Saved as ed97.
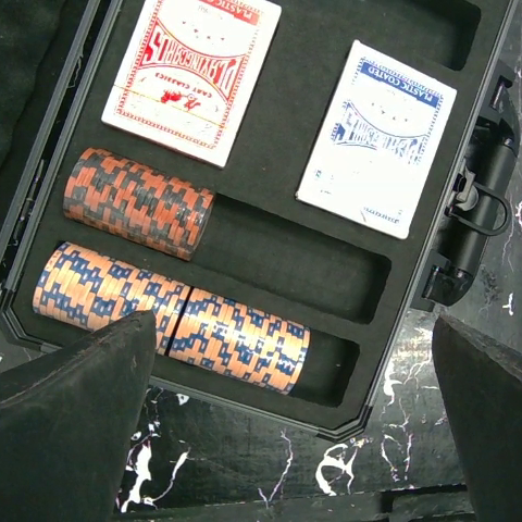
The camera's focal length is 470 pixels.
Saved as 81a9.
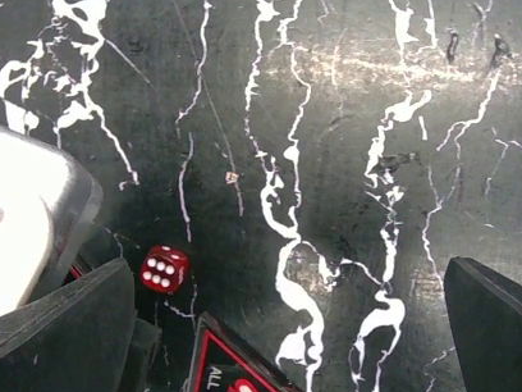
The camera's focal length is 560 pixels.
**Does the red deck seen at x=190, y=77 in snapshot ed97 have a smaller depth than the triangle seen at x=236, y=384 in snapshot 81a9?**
yes

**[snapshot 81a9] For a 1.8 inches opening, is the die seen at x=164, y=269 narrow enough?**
yes

